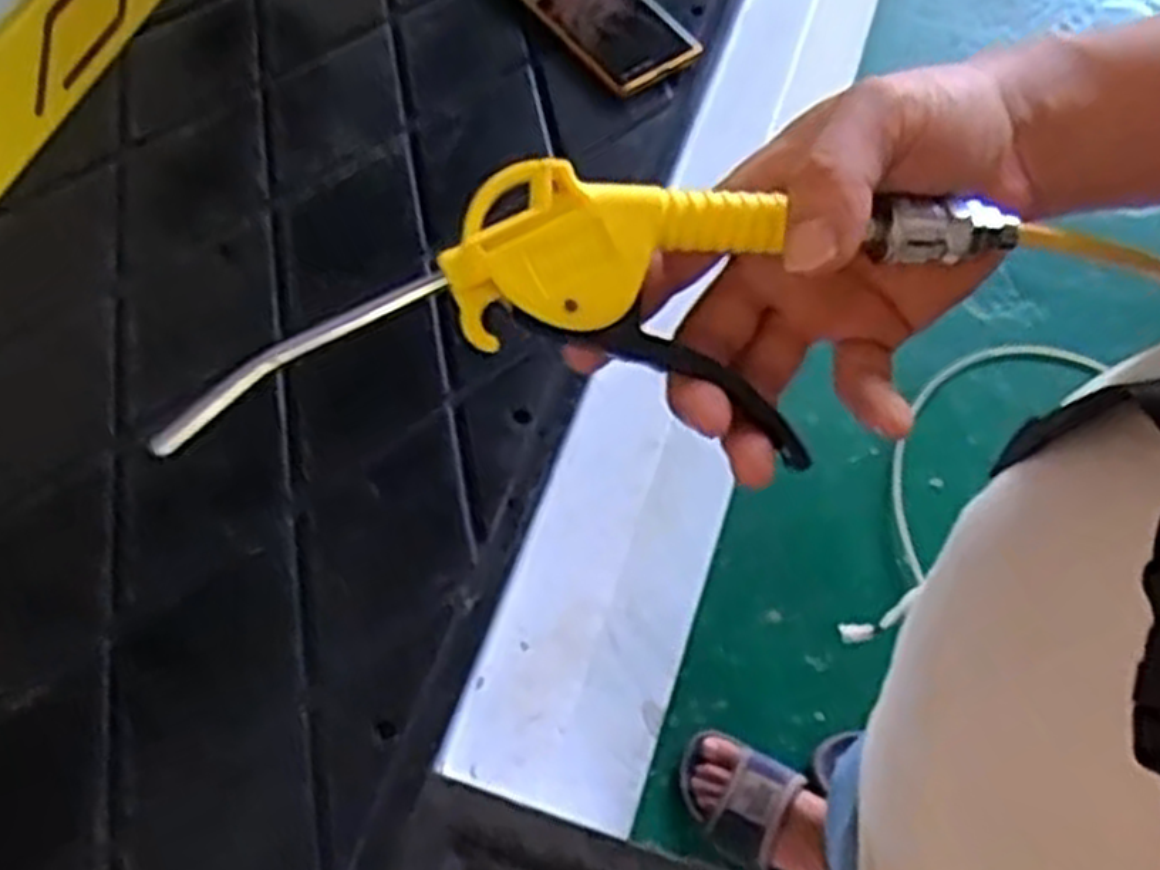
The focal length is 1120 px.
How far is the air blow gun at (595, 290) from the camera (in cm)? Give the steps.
Edges: (150, 453), (1019, 231)
Physical size: about 27.7 cm
Size in the image = sqrt((1019 - 150)^2 + (453 - 231)^2) = 897 px
Distance from the camera = focal length * physical size / size in the image = 1120 * 27.7 / 897 = 34.6 cm
